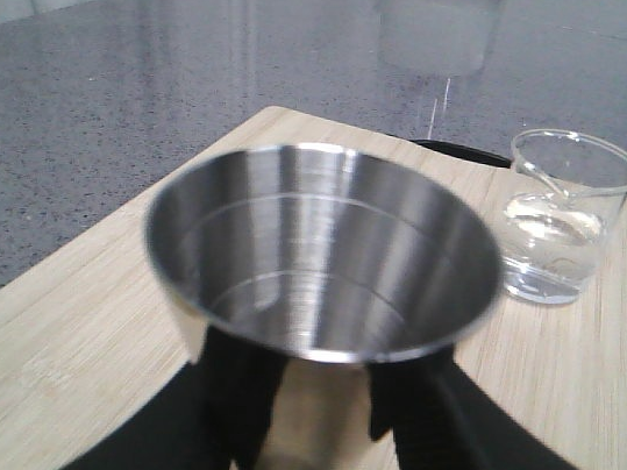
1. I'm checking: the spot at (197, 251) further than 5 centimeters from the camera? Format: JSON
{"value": true}
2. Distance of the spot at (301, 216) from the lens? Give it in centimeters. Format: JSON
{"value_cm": 9.7}
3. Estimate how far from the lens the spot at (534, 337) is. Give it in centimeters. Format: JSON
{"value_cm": 23.1}
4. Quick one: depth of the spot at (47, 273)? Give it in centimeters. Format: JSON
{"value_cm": 23.8}
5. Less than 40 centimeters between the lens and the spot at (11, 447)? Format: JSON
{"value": true}
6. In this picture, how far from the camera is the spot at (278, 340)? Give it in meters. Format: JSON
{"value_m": 0.103}
